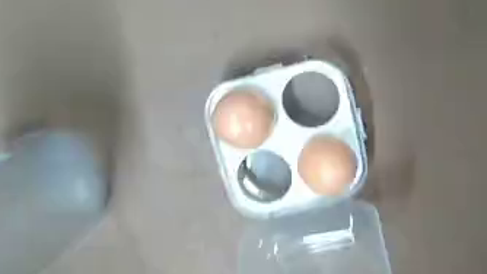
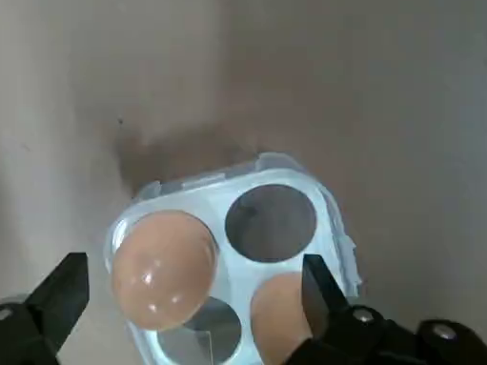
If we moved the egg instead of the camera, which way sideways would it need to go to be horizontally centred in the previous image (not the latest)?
Left.
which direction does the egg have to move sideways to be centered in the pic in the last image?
Right.
